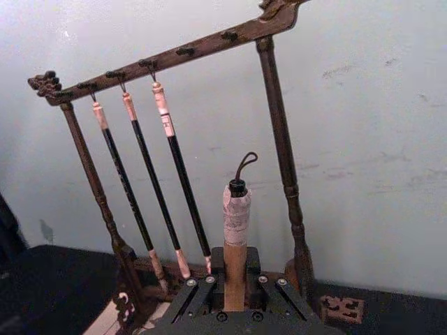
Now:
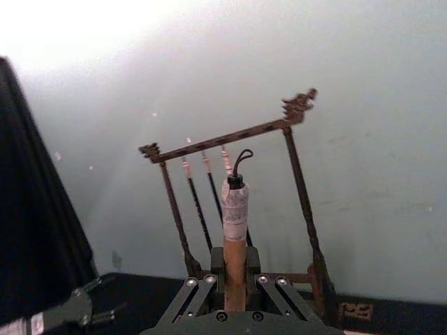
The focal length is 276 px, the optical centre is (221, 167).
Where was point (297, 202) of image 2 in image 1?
[271, 165]
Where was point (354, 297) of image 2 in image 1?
[336, 287]
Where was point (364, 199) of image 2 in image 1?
[368, 163]
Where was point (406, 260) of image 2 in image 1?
[413, 245]
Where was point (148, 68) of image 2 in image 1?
out of view
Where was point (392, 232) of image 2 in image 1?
[401, 209]
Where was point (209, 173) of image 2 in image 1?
[135, 120]
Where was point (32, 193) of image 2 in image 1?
out of view
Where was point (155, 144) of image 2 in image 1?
[52, 74]
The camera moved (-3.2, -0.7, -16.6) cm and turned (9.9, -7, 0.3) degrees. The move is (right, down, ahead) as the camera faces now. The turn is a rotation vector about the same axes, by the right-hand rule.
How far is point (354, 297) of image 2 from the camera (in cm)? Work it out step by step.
Match in image 1: (336, 287)
Lens distortion: small
Without the rotation = (336, 287) rotated by (-9.9, 7, -0.3) degrees = (394, 359)
Disparity in y = 359 - 297 = 62 px
Pixels from centre = 359 - 167 = 192 px
Depth = (focal length * move down - pixels from centre * move ahead) / disparity = (276 * (-0.7) - 192 * (-16.6)) / 62 = (-193.2 - (-3187.2)) / 62 = 2994 / 62 = 48.3 cm
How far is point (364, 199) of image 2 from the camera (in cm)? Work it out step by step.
Match in image 1: (368, 163)
Lens distortion: small
Without the rotation = (368, 163) rotated by (-9.9, 7, -0.3) degrees = (417, 212)
Disparity in x = 417 - 364 = 53 px
Pixels from centre = 417 - 221 = 196 px
Depth = (focal length * move right - pixels from centre * move ahead) / disparity = (276 * (-3.2) - 196 * (-16.6)) / 53 = (-883.2 - (-3253.6)) / 53 = 2370.4 / 53 = 44.7 cm
